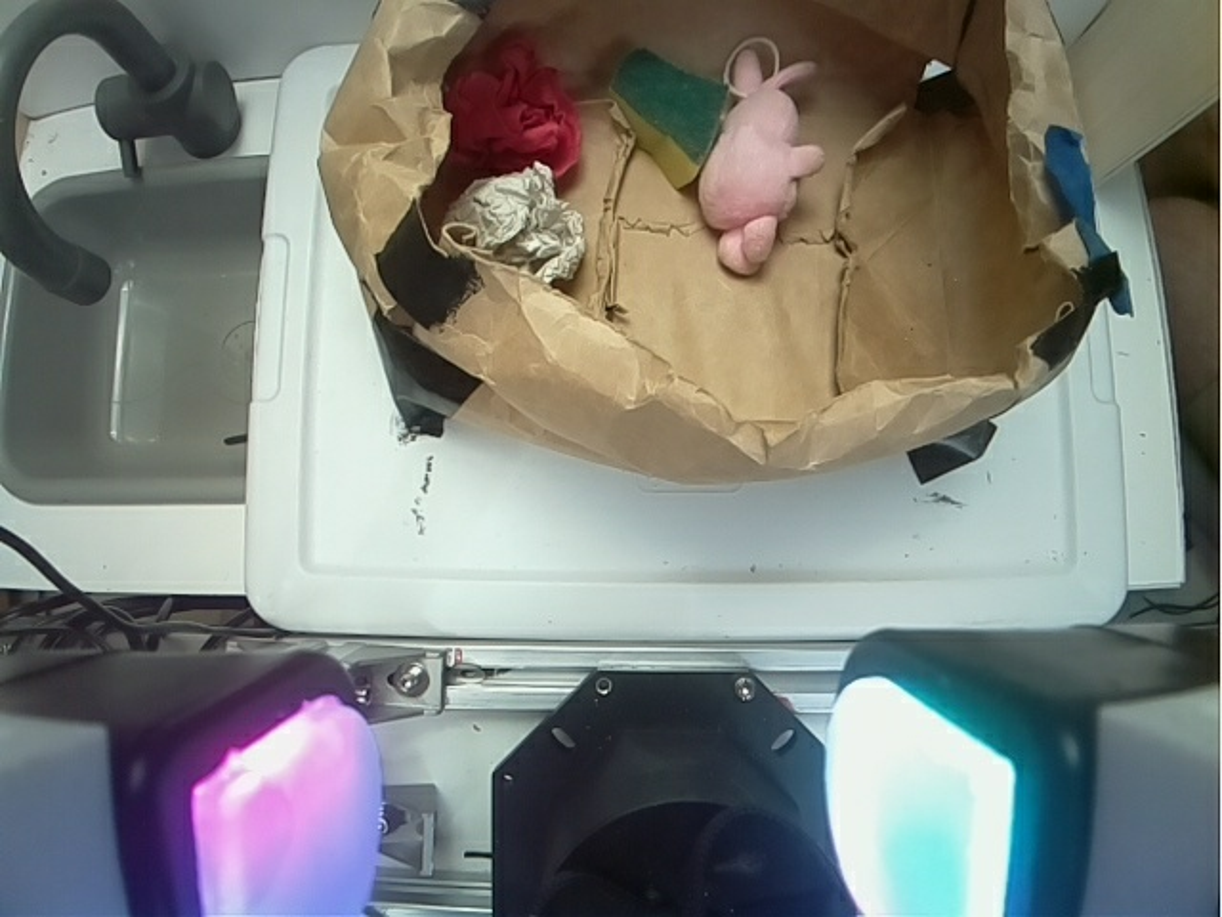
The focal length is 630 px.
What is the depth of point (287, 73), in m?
0.321
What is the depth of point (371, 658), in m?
0.289
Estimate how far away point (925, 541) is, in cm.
27.9
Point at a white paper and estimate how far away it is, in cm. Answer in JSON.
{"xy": [520, 220], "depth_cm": 24.8}
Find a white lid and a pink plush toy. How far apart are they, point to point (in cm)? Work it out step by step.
White lid: pixel (669, 545), depth ≈ 28.4 cm
Pink plush toy: pixel (758, 138), depth ≈ 26.2 cm
Difference in the image plane ≈ 17.8 cm
Depth difference = 28.4 - 26.2 = 2.2 cm
Straight-line distance = √(difference in the image plane² + depth difference²) = √(17.8² + 2.2²) = 17.9 cm
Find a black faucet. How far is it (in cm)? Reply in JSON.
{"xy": [188, 111], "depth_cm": 30.3}
